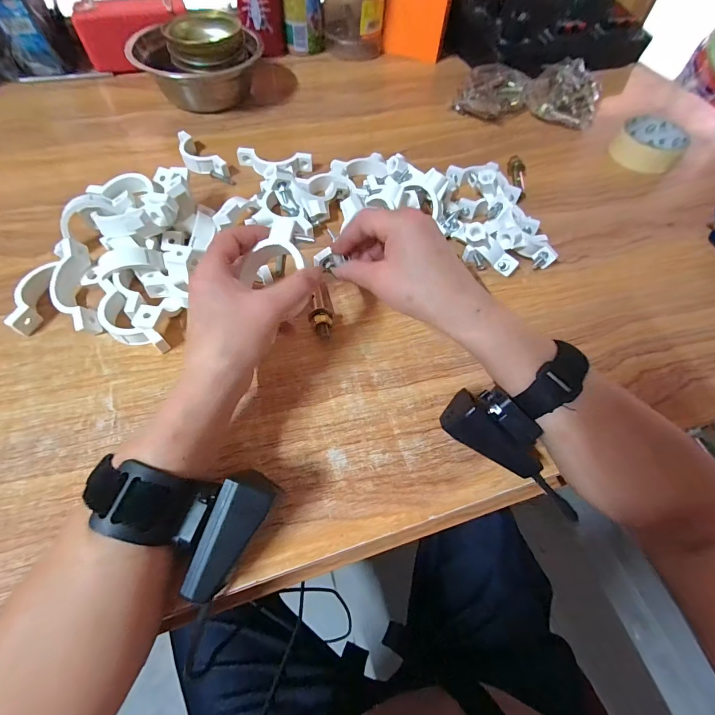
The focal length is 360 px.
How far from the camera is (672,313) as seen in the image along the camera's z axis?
14.12 inches

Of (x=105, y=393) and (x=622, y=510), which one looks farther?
(x=105, y=393)

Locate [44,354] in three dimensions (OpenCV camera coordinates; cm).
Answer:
(-26.1, -0.2, 30.2)

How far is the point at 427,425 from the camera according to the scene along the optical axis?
286 millimetres

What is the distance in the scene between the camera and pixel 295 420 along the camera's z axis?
11.17 inches

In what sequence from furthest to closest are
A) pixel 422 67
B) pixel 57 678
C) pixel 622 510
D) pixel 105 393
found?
pixel 422 67 → pixel 105 393 → pixel 622 510 → pixel 57 678

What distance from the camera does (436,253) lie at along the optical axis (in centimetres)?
23.4

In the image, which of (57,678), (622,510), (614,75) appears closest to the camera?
(57,678)

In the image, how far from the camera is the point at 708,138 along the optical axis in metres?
0.561

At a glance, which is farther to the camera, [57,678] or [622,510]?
[622,510]

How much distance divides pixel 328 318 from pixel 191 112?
41.0cm

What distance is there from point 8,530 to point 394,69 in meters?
0.769

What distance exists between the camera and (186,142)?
0.437 metres

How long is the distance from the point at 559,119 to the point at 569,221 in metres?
0.215

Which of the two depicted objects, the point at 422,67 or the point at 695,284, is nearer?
the point at 695,284

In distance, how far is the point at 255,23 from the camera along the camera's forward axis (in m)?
0.550

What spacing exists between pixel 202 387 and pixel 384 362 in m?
0.156

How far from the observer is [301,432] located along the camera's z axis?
0.279 metres

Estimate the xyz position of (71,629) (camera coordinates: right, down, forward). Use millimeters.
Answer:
(-133, 126, 167)

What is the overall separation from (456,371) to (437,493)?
0.338 ft

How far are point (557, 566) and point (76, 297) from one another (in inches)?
41.06

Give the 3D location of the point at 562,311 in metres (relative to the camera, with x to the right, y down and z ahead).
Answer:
(0.200, -0.044, 0.354)

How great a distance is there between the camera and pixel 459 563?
47.8cm
